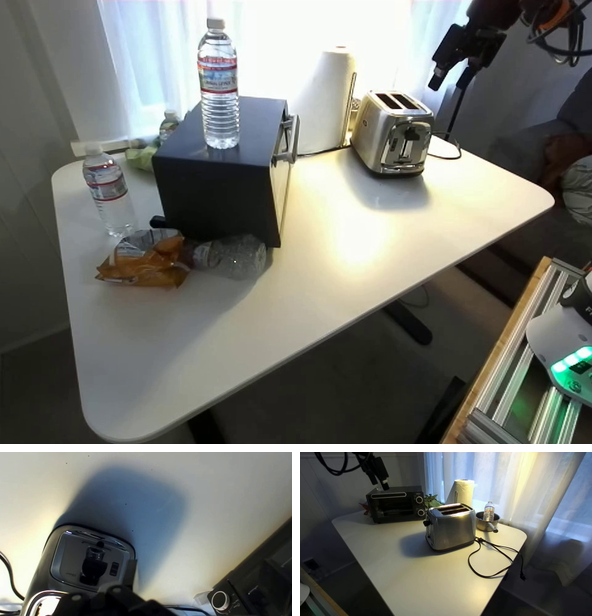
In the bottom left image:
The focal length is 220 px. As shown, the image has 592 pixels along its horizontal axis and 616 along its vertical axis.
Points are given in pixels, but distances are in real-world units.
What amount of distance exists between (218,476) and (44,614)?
1.256 ft

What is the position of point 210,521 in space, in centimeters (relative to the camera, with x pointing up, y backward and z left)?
(2.8, -48.3, -14.1)

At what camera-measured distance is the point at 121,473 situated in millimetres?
421

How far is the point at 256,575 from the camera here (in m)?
0.511

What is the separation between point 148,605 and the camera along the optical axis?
9.5 cm

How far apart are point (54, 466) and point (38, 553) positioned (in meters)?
0.192

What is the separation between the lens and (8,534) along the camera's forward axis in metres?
0.461

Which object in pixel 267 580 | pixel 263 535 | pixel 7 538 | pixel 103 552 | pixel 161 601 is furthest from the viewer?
pixel 161 601

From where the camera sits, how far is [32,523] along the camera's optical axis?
0.453 metres

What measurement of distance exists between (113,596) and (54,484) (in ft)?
1.201

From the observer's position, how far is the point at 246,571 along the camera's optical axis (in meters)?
0.533

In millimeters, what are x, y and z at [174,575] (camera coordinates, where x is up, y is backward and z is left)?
(-105, -555, -73)

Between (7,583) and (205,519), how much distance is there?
0.468 m

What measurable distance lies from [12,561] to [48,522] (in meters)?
0.130

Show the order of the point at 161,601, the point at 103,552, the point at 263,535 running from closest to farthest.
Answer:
the point at 103,552 < the point at 263,535 < the point at 161,601

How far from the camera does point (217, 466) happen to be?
426 mm

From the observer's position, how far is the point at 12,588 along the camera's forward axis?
0.527 m

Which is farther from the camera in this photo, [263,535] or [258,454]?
[263,535]

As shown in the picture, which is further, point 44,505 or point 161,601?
point 161,601

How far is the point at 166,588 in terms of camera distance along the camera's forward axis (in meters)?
0.575

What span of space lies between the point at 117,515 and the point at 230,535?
25.8cm

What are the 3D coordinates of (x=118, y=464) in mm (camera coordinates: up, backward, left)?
(126, -413, 48)

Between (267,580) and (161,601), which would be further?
(161,601)
